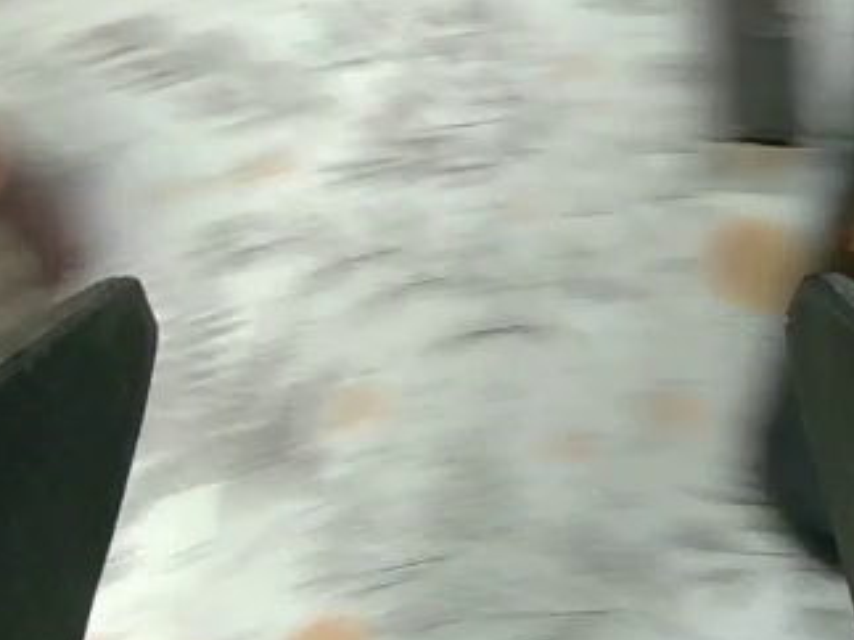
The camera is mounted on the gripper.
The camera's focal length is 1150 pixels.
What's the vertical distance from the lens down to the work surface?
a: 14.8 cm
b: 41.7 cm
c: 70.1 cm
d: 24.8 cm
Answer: b
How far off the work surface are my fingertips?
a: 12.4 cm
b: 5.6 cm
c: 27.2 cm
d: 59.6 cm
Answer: c
